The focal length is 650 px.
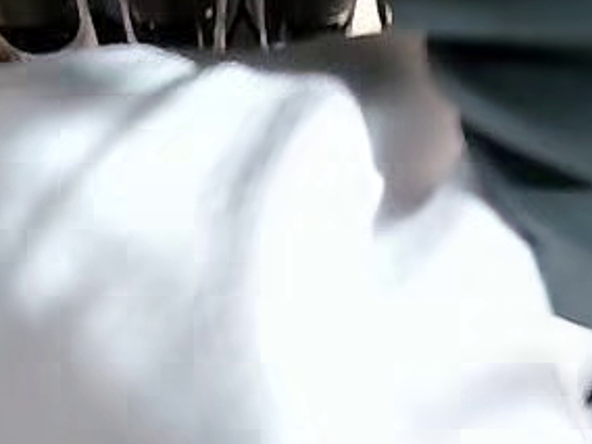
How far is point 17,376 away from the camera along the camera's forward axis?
84 millimetres

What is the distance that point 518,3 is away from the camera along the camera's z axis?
6.6cm

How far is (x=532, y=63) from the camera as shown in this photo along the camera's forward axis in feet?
0.252

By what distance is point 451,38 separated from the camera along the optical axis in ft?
0.257

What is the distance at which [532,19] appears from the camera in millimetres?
66
